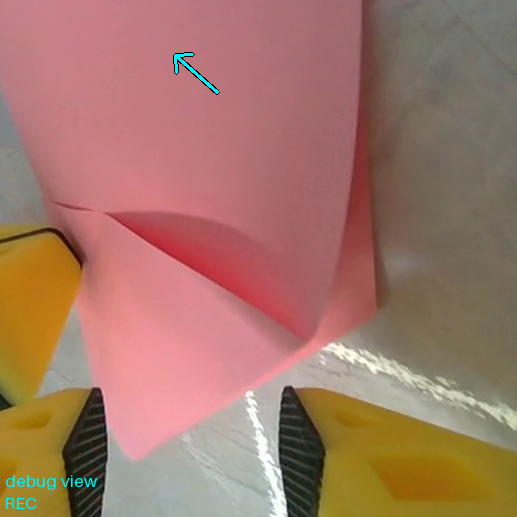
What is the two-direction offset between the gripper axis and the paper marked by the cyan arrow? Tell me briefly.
Just 3 mm left and 49 mm up.
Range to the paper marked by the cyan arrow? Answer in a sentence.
I'd estimate 100 mm.
